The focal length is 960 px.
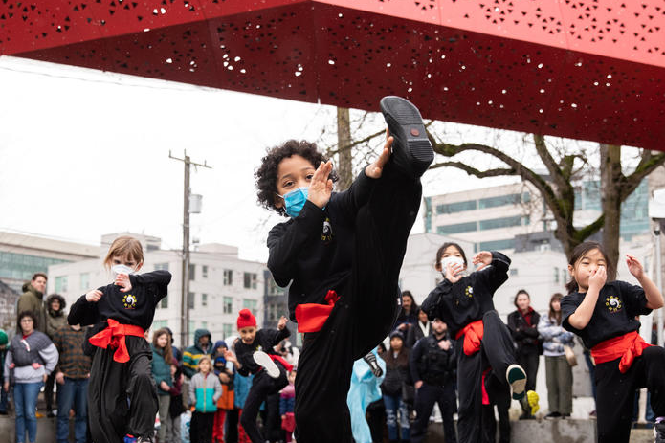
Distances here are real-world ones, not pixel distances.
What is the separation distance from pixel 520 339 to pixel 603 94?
467 cm

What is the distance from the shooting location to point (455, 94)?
9366mm

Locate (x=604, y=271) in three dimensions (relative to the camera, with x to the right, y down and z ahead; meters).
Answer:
(1.55, 0.28, 5.47)

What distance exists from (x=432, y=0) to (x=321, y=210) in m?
4.87

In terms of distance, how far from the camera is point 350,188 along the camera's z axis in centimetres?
442

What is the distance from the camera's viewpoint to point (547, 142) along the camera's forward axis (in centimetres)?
1976

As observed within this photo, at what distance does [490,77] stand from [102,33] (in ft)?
11.7

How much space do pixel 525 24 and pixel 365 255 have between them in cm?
511

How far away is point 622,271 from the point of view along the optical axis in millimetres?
28061

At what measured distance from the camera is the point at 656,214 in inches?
363

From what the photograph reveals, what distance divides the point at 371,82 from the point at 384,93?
0.25m

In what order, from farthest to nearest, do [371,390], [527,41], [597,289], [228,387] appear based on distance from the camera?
[228,387]
[371,390]
[527,41]
[597,289]

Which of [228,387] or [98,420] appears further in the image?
[228,387]

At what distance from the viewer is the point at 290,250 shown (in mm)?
4251

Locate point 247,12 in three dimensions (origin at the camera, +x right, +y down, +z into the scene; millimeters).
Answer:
(-736, -1801, 8337)

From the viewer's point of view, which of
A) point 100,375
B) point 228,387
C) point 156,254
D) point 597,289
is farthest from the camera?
point 156,254

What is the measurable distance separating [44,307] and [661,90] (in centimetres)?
860

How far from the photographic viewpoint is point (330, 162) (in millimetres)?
4315

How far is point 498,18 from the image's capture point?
28.5 feet

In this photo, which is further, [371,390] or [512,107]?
[371,390]

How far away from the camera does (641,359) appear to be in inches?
213

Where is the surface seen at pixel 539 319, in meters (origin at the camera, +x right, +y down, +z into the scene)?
(2.87, 1.36, 13.28)

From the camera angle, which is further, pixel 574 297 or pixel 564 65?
pixel 564 65
